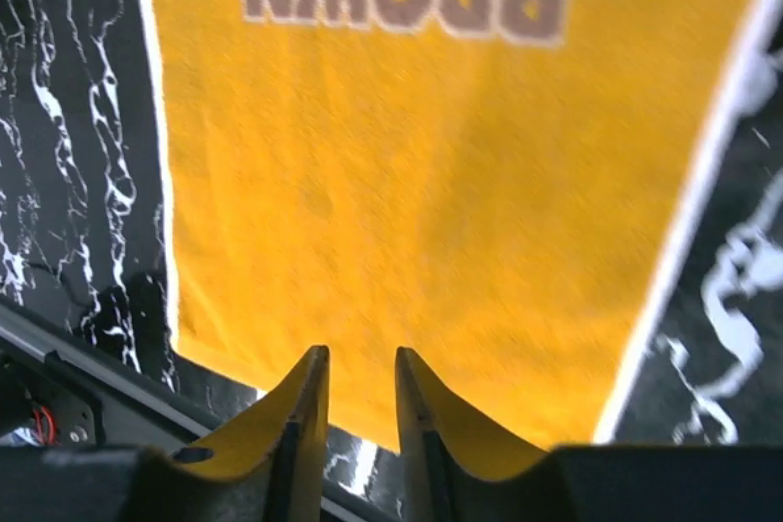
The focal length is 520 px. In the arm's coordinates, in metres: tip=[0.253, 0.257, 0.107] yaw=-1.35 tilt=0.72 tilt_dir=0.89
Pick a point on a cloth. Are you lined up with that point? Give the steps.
Cloth: pixel (433, 161)
Spot straight below the gripper: (462, 277)
Gap right in the picture: about -0.014 m
Gap up in the picture: about 0.049 m
Picture right, in the arm's axes = (cos(yaw), sin(yaw)) = (cos(-1.35), sin(-1.35)) = (0.219, -0.976)
Picture up, in the arm's axes = (-sin(yaw), cos(yaw)) = (0.976, 0.219)
Move = gap right * picture right + gap up * picture up = -0.014 * (0.219, -0.976) + 0.049 * (0.976, 0.219) = (0.045, 0.024) m
Goal = tip + move = (0.253, 0.257) + (0.045, 0.024) = (0.298, 0.281) m
Distance to move = sqrt(0.045^2 + 0.024^2) = 0.051 m
Lined up (within 0.02 m)? 0.051 >= 0.02, so no
